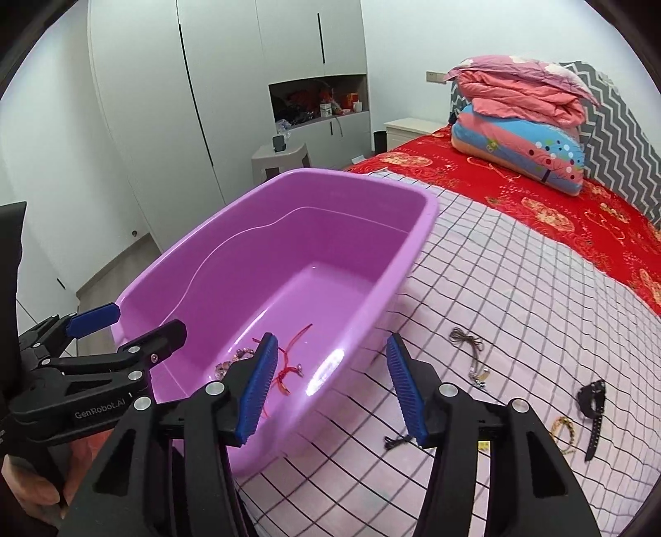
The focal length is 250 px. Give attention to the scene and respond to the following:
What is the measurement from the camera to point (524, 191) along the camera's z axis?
69.9 cm

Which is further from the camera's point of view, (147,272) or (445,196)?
(445,196)

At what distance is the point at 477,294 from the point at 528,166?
782 millimetres

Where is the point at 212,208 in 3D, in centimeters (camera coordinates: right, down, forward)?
(-77.6, -47.0, 145.9)

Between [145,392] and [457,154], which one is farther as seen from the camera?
[457,154]

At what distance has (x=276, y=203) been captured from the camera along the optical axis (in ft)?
1.238

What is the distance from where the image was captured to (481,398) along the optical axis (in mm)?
281

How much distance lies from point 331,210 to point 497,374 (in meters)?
0.361

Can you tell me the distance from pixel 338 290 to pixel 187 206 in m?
1.351

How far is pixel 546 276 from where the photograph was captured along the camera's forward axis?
0.413 metres

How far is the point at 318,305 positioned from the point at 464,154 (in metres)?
1.003

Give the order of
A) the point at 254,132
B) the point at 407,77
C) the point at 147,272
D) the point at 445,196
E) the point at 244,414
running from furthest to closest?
the point at 407,77 > the point at 254,132 > the point at 445,196 > the point at 147,272 > the point at 244,414

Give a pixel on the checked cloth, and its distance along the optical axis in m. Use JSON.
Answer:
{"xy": [517, 289], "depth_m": 0.398}

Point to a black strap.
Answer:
(593,409)

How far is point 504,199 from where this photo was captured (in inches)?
25.53

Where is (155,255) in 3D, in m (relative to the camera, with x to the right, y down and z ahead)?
(-1.274, -0.188, 1.493)

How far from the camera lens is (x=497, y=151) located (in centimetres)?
77.4

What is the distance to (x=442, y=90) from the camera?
1392mm

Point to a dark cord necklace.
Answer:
(474,341)

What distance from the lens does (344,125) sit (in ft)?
6.165

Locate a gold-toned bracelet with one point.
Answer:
[564, 428]
